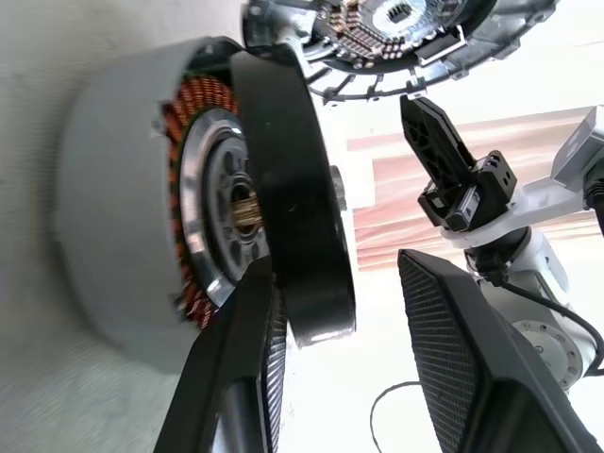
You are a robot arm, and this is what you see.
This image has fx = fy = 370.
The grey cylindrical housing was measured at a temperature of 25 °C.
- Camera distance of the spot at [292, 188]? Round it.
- About 3 inches.
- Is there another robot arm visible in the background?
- Yes, there is.
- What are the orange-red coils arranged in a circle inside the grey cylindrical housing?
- They are copper wire windings.
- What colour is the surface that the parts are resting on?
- Light grey or white
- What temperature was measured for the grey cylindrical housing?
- The grey cylindrical housing was measured at 25 °C.
